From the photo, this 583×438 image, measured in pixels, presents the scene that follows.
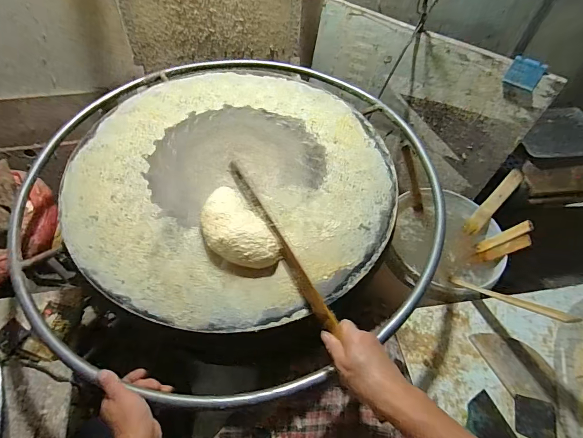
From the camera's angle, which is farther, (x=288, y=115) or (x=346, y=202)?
(x=288, y=115)

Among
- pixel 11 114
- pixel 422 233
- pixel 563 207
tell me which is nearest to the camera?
pixel 422 233

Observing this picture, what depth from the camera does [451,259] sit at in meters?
0.86

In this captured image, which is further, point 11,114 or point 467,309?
point 11,114

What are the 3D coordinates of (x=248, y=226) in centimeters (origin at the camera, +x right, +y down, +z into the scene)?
(-7.2, 1.2, 55.4)

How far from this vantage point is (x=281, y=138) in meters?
0.73

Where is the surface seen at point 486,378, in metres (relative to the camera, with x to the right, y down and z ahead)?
(0.366, 0.301, 0.670)

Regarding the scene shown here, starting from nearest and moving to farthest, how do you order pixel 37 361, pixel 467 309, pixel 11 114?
1. pixel 37 361
2. pixel 467 309
3. pixel 11 114

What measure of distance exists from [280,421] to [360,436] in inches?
5.57

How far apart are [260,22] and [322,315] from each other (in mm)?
857

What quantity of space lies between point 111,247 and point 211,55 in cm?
71.0

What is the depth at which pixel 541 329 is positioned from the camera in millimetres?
736

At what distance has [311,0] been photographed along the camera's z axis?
969 mm

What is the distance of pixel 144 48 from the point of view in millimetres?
963

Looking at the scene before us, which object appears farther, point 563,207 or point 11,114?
point 563,207

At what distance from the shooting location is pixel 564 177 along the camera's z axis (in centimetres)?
124.6

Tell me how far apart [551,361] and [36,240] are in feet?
3.62

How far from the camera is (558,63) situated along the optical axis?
1.60 meters

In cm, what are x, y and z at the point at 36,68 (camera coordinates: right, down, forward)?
(-71.6, -42.2, 91.6)

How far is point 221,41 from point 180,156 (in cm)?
50.1

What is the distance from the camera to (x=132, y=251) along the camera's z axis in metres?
0.56

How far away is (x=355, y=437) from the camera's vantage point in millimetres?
520

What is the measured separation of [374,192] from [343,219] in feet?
0.30
